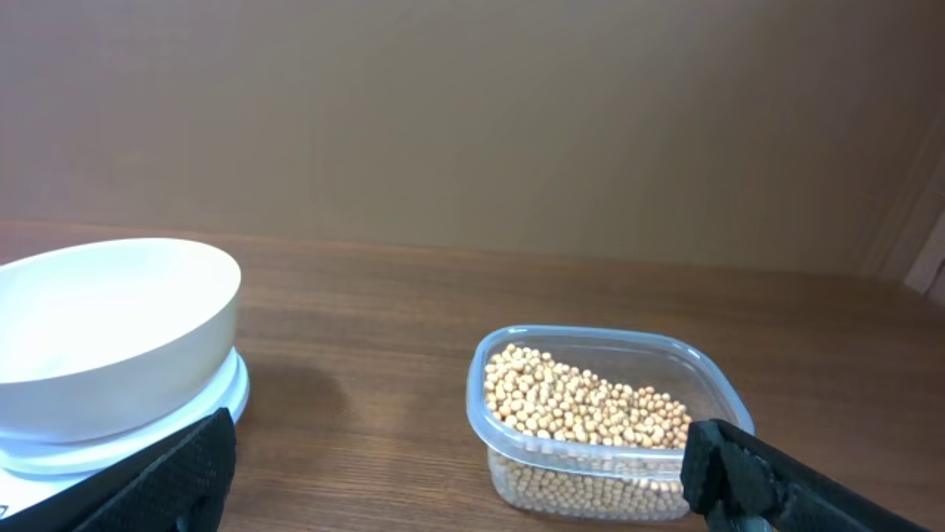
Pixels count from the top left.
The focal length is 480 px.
**What side-to-side motion aligns the claw with the white scale at (45, 467)? Use millimeters.**
left: 231mm

**How far does the hand have to reach forward to get level with the white bowl at (120, 305)? Use millimeters.**
242mm

**How far do the fingertips need to slide left or right to match up with the white bowl at (120, 305)? Use millimeters.**
left: 266mm

**Looking through the wrist camera, do I go up or down to face the white scale at (45, 467) head-on?**
down

